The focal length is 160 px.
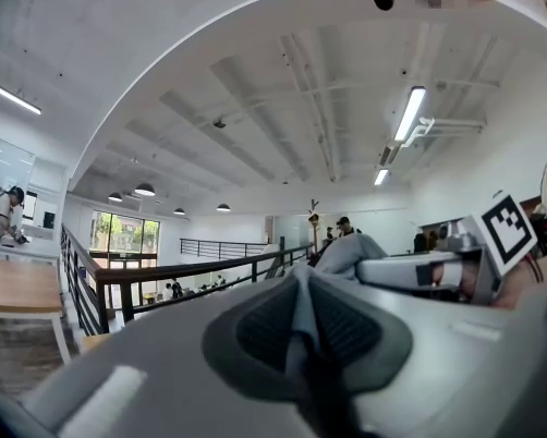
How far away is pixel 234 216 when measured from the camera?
6750mm

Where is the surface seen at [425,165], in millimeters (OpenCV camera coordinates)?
(4273, -1418, 3300)

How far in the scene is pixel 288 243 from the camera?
631.0 cm

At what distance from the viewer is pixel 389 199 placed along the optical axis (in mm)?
4717

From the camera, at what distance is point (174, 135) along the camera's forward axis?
11.769 ft

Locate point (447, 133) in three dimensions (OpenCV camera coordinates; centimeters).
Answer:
(281.3, -132.2, 155.3)

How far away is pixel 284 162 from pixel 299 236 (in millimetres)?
2773

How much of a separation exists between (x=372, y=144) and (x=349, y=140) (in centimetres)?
63.3

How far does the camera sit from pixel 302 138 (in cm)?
365.6

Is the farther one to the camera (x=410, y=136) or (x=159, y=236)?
(x=159, y=236)

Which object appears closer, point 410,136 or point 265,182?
point 410,136

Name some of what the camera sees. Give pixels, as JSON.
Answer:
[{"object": "cloth", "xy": [352, 257]}]

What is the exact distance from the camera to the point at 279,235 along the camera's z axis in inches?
252.08

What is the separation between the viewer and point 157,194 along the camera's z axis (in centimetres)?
645.6

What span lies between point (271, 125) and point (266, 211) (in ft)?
11.745

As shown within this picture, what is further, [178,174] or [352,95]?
[178,174]

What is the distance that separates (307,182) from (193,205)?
16.614 ft

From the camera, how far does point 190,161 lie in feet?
15.318
